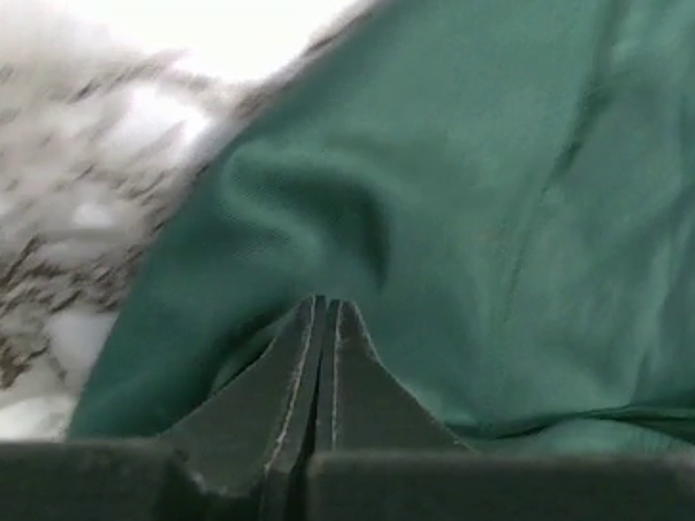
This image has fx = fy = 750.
Work out how far the spot at pixel (400, 401) is from the spot at pixel (254, 165). Give it in centimetres.

7.3cm or so.

Is the spot at pixel (529, 283) or is the spot at pixel (58, 308) the farther one from the camera?

The spot at pixel (529, 283) is farther.

Out of the spot at pixel (6, 338) and the spot at pixel (58, 495), which is closer in?

Should be the spot at pixel (58, 495).

From the spot at pixel (602, 289), how far is the spot at pixel (58, 495), in centimetres?

It comes to 21.9cm.

What's the depth of the spot at pixel (400, 401) in this frame, in centimetres?

Around 9.5cm.

Please tell me the depth of the spot at pixel (254, 165) as seen from the camera. Give it in centimetres.

It's 15.3cm away.

Can you estimate how far the spot at pixel (58, 308) is from the spot at pixel (529, 283), in centimetres?

Approximately 12.8cm.

